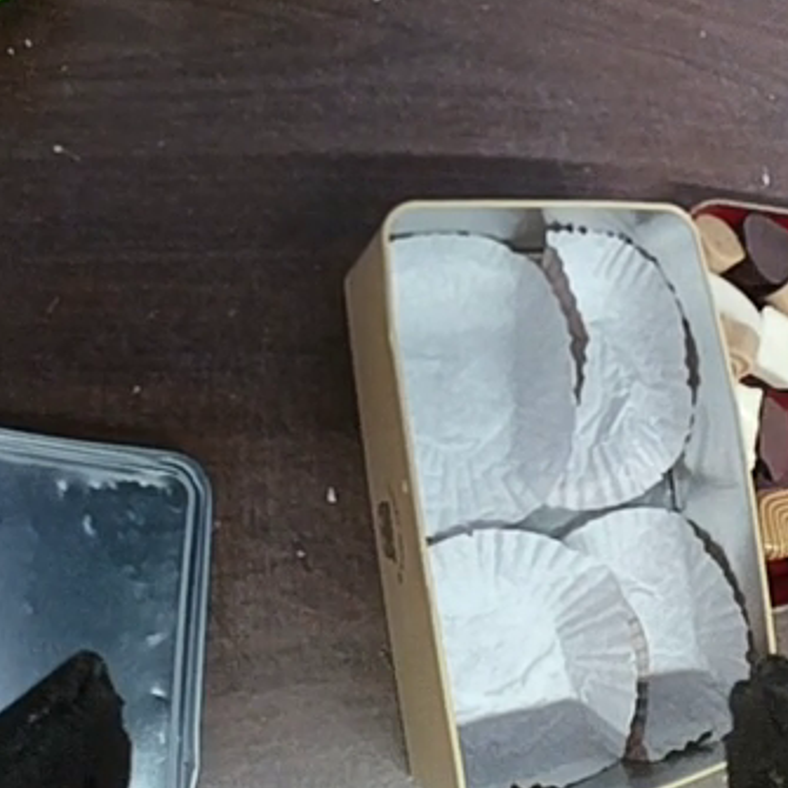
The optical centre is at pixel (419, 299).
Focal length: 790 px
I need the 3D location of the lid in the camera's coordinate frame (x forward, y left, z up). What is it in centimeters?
(20.8, 12.8, -8.6)
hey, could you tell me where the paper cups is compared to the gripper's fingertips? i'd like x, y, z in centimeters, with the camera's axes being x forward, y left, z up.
(18.3, -2.1, 2.4)
